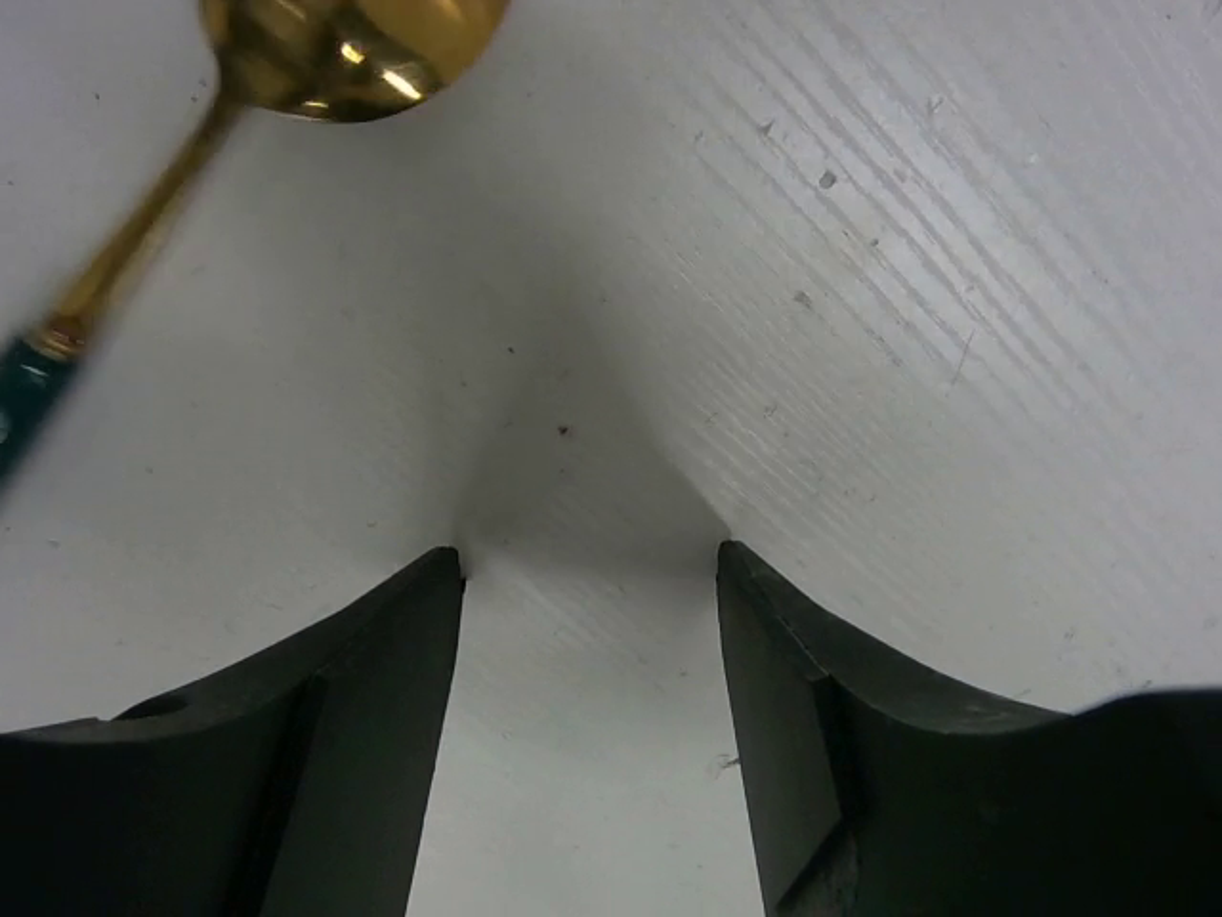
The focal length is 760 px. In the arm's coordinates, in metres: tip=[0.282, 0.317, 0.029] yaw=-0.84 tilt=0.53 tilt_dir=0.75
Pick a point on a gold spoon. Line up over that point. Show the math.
Gold spoon: at (308, 58)
Spot straight below the gripper: (588, 558)
Gap right in the picture ≈ -0.040 m
Gap up in the picture ≈ 0.088 m
Picture right, in the arm's axes = (cos(yaw), sin(yaw)) = (cos(-0.84), sin(-0.84)) = (0.667, -0.745)
Picture up, in the arm's axes = (-sin(yaw), cos(yaw)) = (0.745, 0.667)
Move = gap right × picture right + gap up × picture up = -0.040 × (0.667, -0.745) + 0.088 × (0.745, 0.667) = (0.039, 0.088) m
New position = tip + move = (0.282, 0.317) + (0.039, 0.088) = (0.321, 0.405) m
Length of the move = √(0.039² + 0.088²) = 0.096 m
Lined up before moving (within 0.02 m)? 0.096 ≥ 0.02, so no
